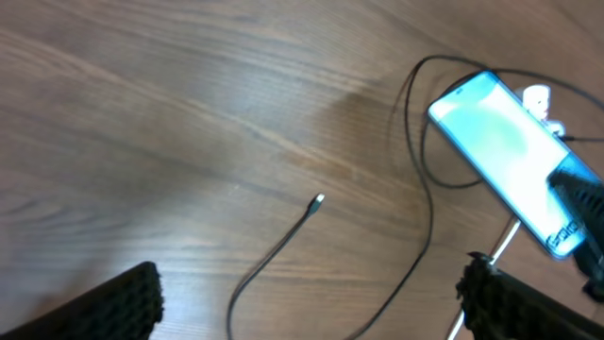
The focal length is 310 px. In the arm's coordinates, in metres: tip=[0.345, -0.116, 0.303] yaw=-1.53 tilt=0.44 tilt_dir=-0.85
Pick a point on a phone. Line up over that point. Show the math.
Phone: pixel (514, 152)
Going straight down, the gripper lands at: (216, 154)
Offset right in the picture ≈ 0.225 m
Offset up in the picture ≈ 0.021 m
Picture right, in the arm's axes = (cos(yaw), sin(yaw)) = (cos(-1.53), sin(-1.53)) = (0.041, -0.999)
Picture up, in the arm's axes = (-sin(yaw), cos(yaw)) = (0.999, 0.041)
Move = offset right * picture right + offset up * picture up = 0.225 * (0.041, -0.999) + 0.021 * (0.999, 0.041) = (0.030, -0.224) m
Target = tip + move = (0.345, -0.116) + (0.030, -0.224) = (0.375, -0.340) m
Length of the move = sqrt(0.030^2 + (-0.224)^2) = 0.226 m
Lined up to begin with (within 0.02 m)? 0.226 >= 0.02, so no
